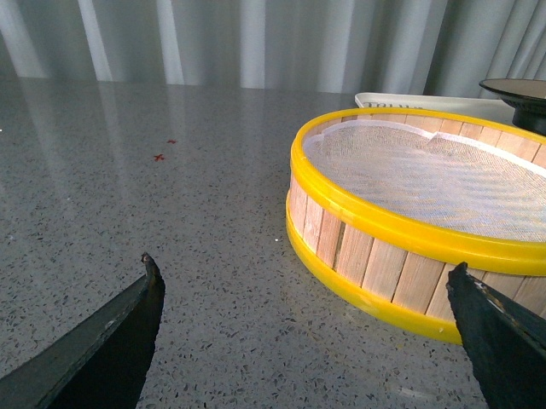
<question>Does the TCP fall short of the steamer basket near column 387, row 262 after 10 cm along its heading?</question>
<answer>Nope.</answer>
<question>For alignment with the steamer basket, would you move the gripper left or right?</question>
<answer>Right.</answer>
